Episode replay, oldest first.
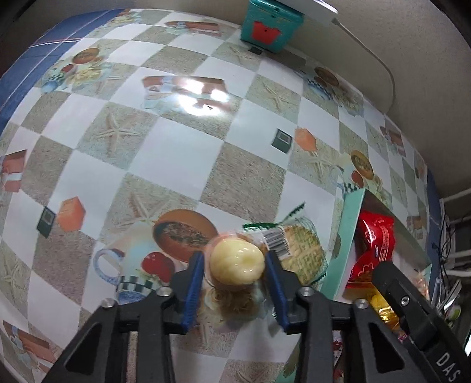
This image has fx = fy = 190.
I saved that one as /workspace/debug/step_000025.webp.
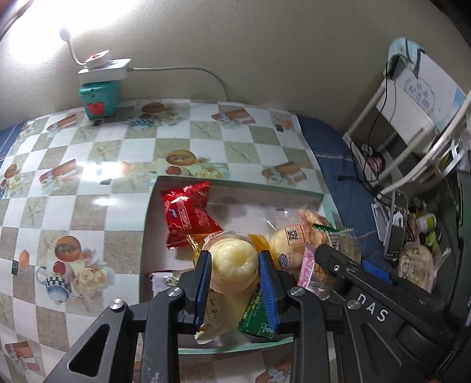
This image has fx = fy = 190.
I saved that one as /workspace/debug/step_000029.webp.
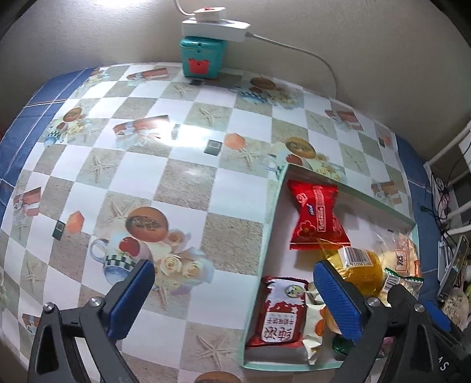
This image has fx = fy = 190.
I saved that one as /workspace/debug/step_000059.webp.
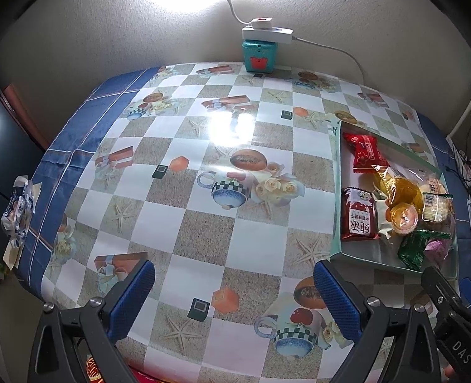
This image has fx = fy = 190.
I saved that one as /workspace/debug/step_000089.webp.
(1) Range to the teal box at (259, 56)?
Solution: Approximately 0.373 meters.
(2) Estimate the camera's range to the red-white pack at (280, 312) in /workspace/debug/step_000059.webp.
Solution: Approximately 0.151 meters.
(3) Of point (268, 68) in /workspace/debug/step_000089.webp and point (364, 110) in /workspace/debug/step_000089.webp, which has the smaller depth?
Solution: Point (364, 110) in /workspace/debug/step_000089.webp.
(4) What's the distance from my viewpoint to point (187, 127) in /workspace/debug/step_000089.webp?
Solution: Approximately 0.322 meters.
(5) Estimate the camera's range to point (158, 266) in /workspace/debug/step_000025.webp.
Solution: Approximately 0.127 meters.
